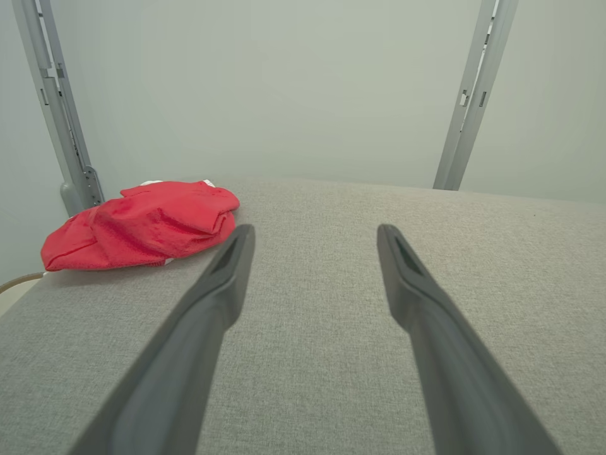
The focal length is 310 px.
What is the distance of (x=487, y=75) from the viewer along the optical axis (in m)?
0.69

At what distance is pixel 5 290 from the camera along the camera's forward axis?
56.8 cm

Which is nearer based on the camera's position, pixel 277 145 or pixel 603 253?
pixel 603 253

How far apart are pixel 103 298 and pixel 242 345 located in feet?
0.47

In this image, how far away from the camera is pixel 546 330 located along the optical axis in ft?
0.87

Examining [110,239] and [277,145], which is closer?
[110,239]

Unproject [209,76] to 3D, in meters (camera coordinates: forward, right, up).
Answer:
(0.730, -0.226, 0.365)

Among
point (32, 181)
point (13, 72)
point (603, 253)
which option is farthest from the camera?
point (32, 181)

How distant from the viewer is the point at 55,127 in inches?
27.54

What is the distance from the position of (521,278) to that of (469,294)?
0.07m

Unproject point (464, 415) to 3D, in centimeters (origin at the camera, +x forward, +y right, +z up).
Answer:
(5.5, 2.9, -3.4)

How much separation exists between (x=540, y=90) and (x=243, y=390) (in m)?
0.88

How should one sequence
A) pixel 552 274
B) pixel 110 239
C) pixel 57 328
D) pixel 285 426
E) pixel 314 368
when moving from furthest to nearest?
pixel 552 274 → pixel 110 239 → pixel 57 328 → pixel 314 368 → pixel 285 426

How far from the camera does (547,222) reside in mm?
431

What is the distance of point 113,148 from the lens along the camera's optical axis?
839 mm

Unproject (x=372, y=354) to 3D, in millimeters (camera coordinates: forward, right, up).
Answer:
(244, 55, -99)

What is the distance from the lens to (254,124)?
0.78 meters

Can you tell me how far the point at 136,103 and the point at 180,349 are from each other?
34.87 inches

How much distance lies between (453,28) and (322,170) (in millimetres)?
436

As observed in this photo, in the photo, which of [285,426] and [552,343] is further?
[552,343]

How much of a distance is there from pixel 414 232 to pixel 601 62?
2.344 ft

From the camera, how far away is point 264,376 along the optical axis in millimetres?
228

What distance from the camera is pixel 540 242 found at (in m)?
0.38
